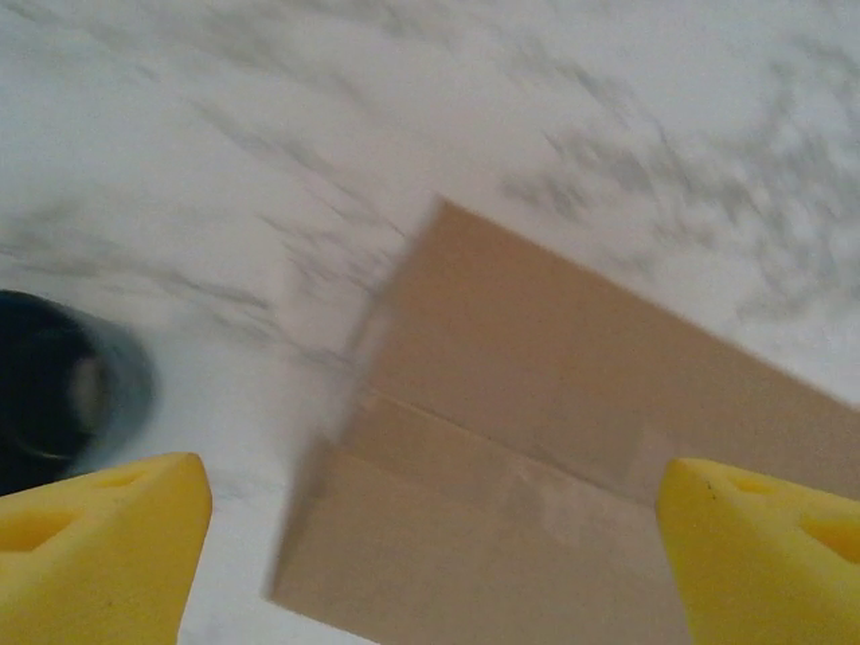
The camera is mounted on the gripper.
Query: Sweeping sideways from the photo's centre, which direction gets you to the dark mug at x=75, y=375 before you hit the edge, right or left?
Result: left
Query: After turning this image 90 degrees to the right, is the dark mug at x=75, y=375 in the bottom or top half?
Result: top
